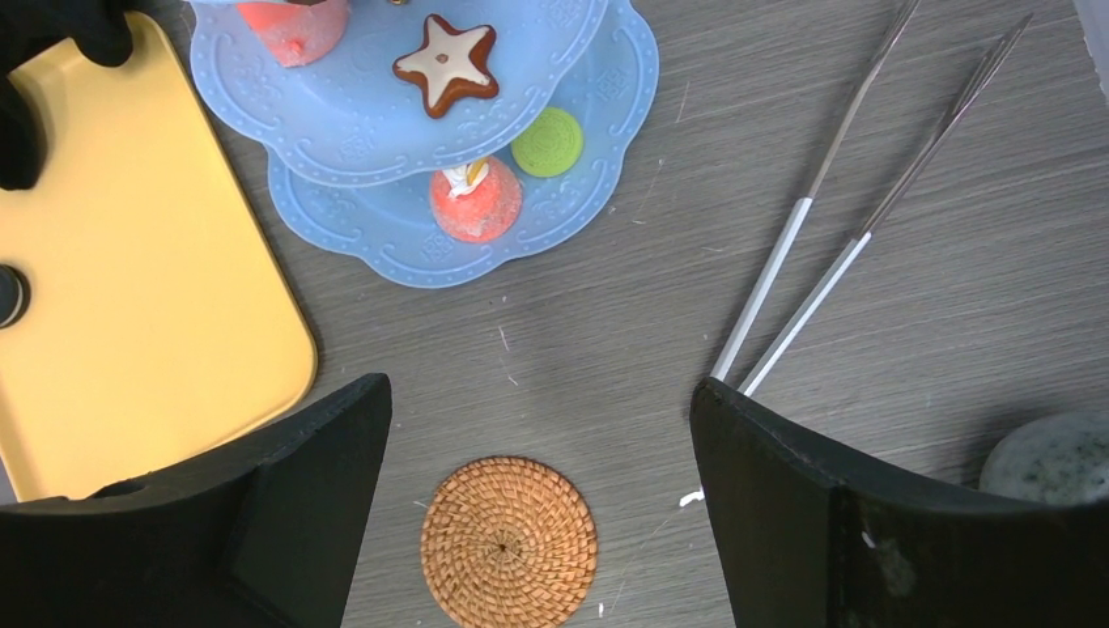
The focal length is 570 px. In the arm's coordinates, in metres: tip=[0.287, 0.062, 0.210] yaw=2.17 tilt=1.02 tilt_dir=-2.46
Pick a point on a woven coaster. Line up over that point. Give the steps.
Woven coaster: at (510, 533)
Going straight down, the gripper lands at: (582, 394)
Offset right in the image ≈ -0.043 m
Offset up in the image ≈ -0.081 m
Image right, in the arm's axes = (cos(yaw), sin(yaw)) = (cos(2.17), sin(2.17)) = (-0.564, 0.826)
Image up, in the arm's axes = (-sin(yaw), cos(yaw)) = (-0.826, -0.564)
Move = offset right * image right + offset up * image up = -0.043 * (-0.564, 0.826) + (-0.081) * (-0.826, -0.564) = (0.091, 0.010) m
New position = tip + move = (0.287, 0.062) + (0.091, 0.010) = (0.378, 0.072) m
Distance to move = sqrt(0.091^2 + 0.010^2) = 0.092 m
Lined up already (within 0.02 m)? 0.092 >= 0.02, so no
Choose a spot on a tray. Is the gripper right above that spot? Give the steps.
Tray: at (336, 114)
Going straight down, the gripper lands at: (582, 394)
Offset right in the image ≈ -0.107 m
Offset up in the image ≈ 0.129 m
Image right, in the arm's axes = (cos(yaw), sin(yaw)) = (cos(2.17), sin(2.17)) = (-0.564, 0.826)
Image up, in the arm's axes = (-sin(yaw), cos(yaw)) = (-0.826, -0.564)
Move = offset right * image right + offset up * image up = -0.107 * (-0.564, 0.826) + 0.129 * (-0.826, -0.564) = (-0.046, -0.161) m
New position = tip + move = (0.287, 0.062) + (-0.046, -0.161) = (0.241, -0.099) m
Distance to move = sqrt((-0.046)^2 + (-0.161)^2) = 0.167 m
Lined up (within 0.02 m)? 0.167 >= 0.02, so no
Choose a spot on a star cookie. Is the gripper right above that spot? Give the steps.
Star cookie: at (445, 66)
Going straight down, the gripper lands at: (582, 394)
Offset right in the image ≈ -0.053 m
Offset up in the image ≈ 0.145 m
Image right, in the arm's axes = (cos(yaw), sin(yaw)) = (cos(2.17), sin(2.17)) = (-0.564, 0.826)
Image up, in the arm's axes = (-sin(yaw), cos(yaw)) = (-0.826, -0.564)
Move = offset right * image right + offset up * image up = -0.053 * (-0.564, 0.826) + 0.145 * (-0.826, -0.564) = (-0.090, -0.126) m
New position = tip + move = (0.287, 0.062) + (-0.090, -0.126) = (0.197, -0.064) m
Distance to move = sqrt((-0.090)^2 + (-0.126)^2) = 0.155 m
Lined up (within 0.02 m)? 0.155 >= 0.02, so no
